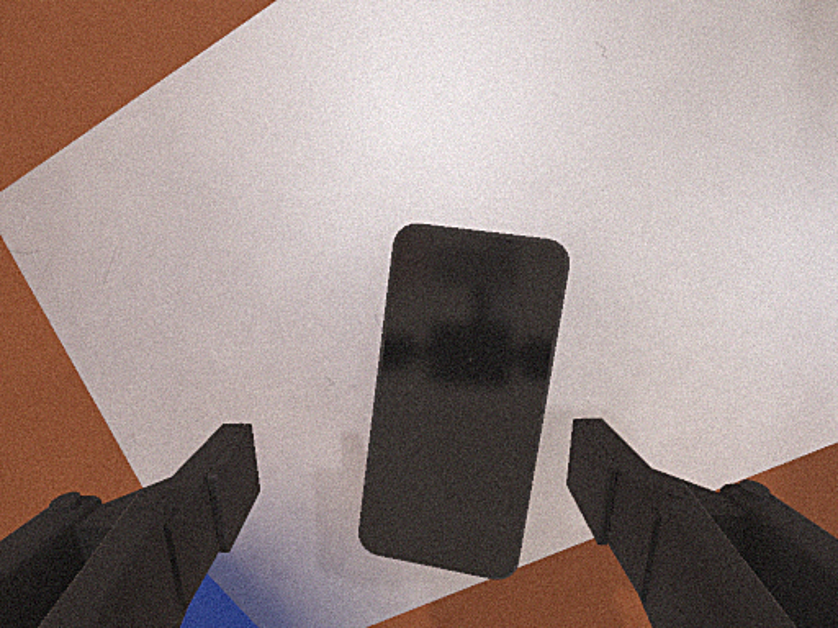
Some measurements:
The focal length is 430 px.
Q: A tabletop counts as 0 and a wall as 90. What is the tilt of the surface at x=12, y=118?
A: 0°.
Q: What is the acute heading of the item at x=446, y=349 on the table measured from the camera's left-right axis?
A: 83°.
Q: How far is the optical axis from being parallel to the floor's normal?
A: 9°.
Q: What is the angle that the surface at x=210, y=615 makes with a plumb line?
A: 0°.
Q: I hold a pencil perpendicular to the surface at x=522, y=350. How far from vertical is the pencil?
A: 0°.
